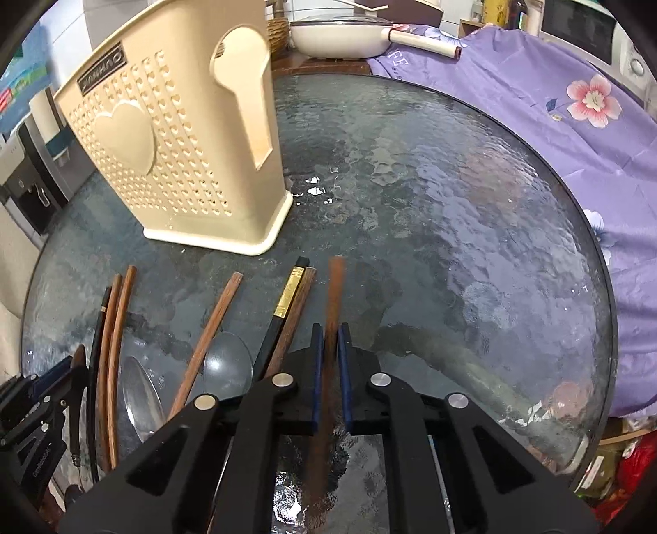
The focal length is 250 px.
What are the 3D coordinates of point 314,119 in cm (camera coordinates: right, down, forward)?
(-1.7, -18.2, 27.9)

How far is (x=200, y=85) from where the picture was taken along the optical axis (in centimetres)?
6.8

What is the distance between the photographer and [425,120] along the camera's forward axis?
27.5 centimetres

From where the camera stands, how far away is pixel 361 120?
27.1 centimetres

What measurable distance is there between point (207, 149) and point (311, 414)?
0.368 ft

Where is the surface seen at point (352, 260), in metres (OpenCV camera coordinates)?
(0.015, -0.003, 0.159)

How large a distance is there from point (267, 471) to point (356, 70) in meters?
0.688

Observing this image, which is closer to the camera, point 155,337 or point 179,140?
point 179,140

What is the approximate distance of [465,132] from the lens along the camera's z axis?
25.9 cm

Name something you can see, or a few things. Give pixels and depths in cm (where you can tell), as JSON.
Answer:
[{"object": "brown chopstick", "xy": [334, 287], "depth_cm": 14.7}, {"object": "lidded pan", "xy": [341, 39]}, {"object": "table", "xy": [452, 205], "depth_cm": 18.4}, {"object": "cream holder", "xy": [184, 164], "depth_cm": 10.6}]

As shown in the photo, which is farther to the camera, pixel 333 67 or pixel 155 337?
pixel 333 67

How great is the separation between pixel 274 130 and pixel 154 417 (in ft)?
0.628

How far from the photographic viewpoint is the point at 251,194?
0.431 ft

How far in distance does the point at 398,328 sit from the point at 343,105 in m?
0.310

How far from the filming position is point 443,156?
8.81 inches

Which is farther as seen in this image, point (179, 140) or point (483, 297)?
point (483, 297)

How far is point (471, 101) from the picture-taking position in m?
0.404

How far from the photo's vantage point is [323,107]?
0.303 metres
